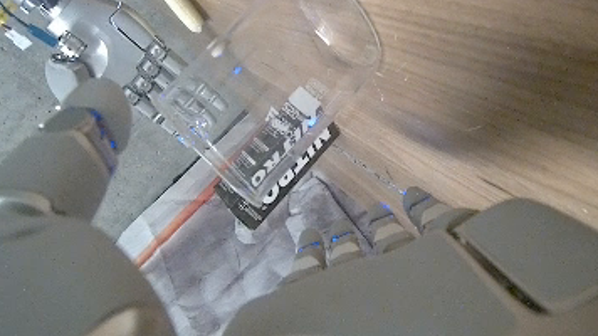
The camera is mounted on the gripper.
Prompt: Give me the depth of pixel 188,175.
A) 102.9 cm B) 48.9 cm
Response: A

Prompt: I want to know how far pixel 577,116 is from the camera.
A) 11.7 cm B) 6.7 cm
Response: A

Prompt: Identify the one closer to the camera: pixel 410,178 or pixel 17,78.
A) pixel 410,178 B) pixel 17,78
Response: A

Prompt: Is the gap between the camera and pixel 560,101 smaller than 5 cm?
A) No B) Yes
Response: A

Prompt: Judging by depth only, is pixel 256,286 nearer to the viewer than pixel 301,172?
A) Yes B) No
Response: B

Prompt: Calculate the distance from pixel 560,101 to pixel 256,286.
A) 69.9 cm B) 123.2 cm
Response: A

